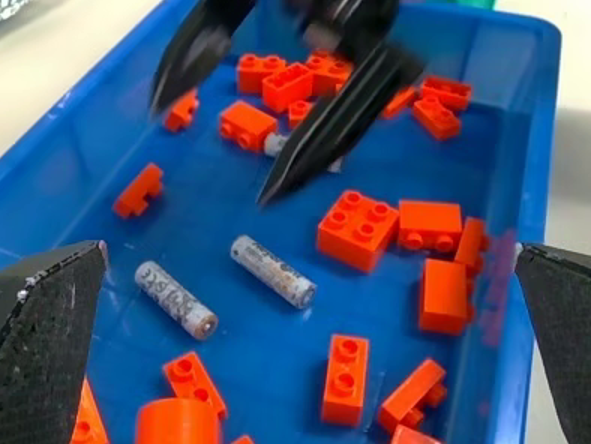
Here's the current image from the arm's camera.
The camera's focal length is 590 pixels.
Looking through the camera, the spot at (408, 147) is about 35.3 centimeters away.
The distance between the lens and the spot at (449, 213) is 29.8 centimeters.
Relative to the camera, the spot at (542, 299) sits at a depth of 9.8 centimeters.
In camera coordinates, the spot at (398, 260) has a depth of 29.4 centimeters.
The photo places the spot at (290, 60) at a depth of 40.6 centimeters.
In camera coordinates, the spot at (135, 293) has a depth of 28.0 centimeters.
The spot at (302, 14) appears at a camera distance of 24.4 centimeters.
The vector from the spot at (408, 147) to the spot at (449, 213) has a length of 6.8 centimeters.
